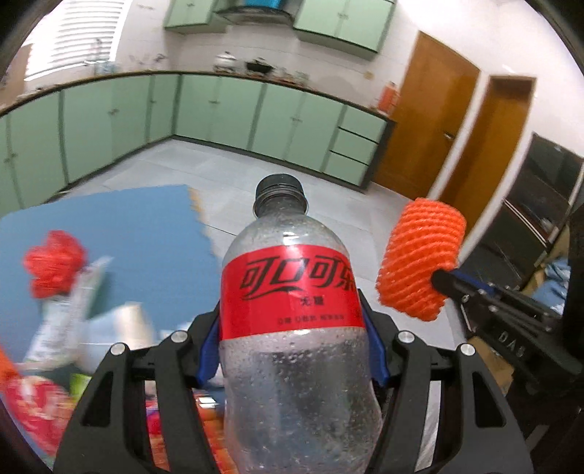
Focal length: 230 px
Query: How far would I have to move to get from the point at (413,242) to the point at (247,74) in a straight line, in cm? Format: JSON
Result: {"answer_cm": 237.5}
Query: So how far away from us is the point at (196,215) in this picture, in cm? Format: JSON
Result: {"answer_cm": 33.8}
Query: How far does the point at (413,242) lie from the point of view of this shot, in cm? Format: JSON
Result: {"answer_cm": 16.3}
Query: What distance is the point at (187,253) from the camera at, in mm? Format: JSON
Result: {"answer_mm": 278}
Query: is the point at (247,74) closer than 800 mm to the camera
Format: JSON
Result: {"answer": false}
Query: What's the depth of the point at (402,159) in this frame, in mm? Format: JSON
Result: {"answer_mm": 2246}
